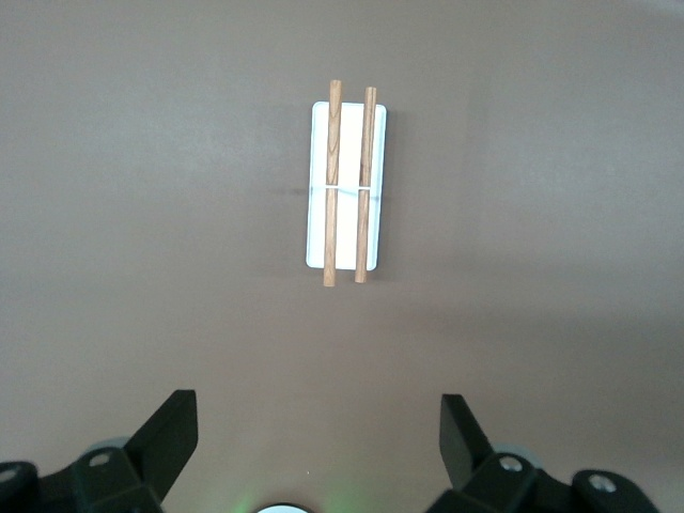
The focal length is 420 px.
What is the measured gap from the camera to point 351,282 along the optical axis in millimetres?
639

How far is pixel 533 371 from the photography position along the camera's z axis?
0.660m

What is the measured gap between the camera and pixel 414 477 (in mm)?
691

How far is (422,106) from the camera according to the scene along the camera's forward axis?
0.597 meters

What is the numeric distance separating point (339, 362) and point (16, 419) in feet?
1.771

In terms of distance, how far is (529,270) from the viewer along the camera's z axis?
0.634 m

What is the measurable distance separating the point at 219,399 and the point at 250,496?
7.20 inches

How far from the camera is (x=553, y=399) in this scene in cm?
66.7

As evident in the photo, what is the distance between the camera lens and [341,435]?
2.228 feet

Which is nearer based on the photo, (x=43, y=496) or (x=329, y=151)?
(x=43, y=496)

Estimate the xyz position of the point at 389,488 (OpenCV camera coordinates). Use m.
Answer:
(0.075, 0.385, 0.694)

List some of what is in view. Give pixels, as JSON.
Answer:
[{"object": "rack", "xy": [347, 183]}]

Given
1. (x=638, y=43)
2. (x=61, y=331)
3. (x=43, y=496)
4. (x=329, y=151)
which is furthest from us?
(x=61, y=331)

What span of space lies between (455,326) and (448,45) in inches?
16.32

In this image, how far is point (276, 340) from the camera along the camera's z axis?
654mm

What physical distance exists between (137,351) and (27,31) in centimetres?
48.8

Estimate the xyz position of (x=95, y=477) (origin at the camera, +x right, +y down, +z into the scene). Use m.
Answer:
(-0.061, 0.053, 0.101)

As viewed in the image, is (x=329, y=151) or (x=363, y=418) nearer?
(x=329, y=151)
